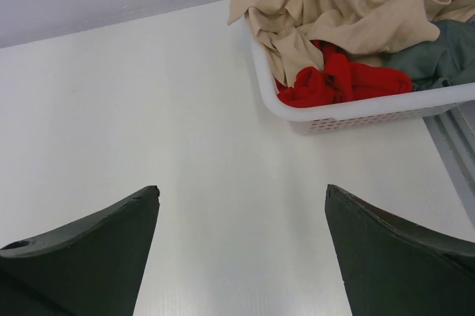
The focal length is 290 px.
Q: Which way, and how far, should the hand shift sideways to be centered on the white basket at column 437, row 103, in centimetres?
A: 18 cm to the right.
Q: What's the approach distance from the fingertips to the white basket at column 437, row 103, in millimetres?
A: 120 mm.
